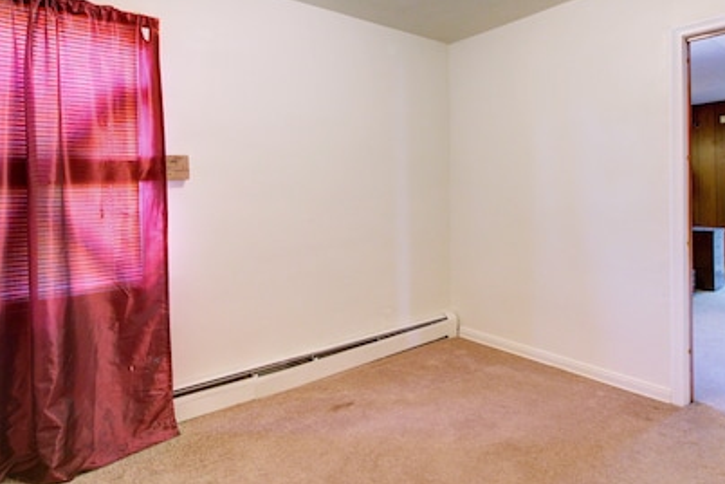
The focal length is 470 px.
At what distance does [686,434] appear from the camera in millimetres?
2346

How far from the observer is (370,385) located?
2.98 meters

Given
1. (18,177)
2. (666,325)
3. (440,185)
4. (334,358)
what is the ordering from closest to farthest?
(18,177)
(666,325)
(334,358)
(440,185)

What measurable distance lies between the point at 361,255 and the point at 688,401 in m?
2.07

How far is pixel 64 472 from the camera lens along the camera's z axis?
2.09 metres

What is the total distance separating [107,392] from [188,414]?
48cm

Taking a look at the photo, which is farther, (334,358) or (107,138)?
(334,358)

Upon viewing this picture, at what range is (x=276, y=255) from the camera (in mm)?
2917

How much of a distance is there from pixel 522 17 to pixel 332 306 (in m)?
2.38

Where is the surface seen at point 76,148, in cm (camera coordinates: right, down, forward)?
(-128, -43, 210)

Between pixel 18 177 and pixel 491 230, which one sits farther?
pixel 491 230

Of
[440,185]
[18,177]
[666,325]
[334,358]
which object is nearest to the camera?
[18,177]

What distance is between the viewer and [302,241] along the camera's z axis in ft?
9.93

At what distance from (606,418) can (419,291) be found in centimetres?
154

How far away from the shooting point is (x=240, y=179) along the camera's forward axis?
2720 mm

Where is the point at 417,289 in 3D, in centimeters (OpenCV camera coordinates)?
(43, 35, 369)

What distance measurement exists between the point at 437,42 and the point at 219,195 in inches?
85.8

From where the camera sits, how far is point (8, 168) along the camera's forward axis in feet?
6.41

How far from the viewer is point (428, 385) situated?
2961mm

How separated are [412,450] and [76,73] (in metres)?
2.29

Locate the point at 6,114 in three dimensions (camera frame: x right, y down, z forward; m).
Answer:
(-1.47, -0.53, 1.93)

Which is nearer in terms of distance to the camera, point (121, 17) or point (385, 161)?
point (121, 17)

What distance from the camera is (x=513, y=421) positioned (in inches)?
98.5
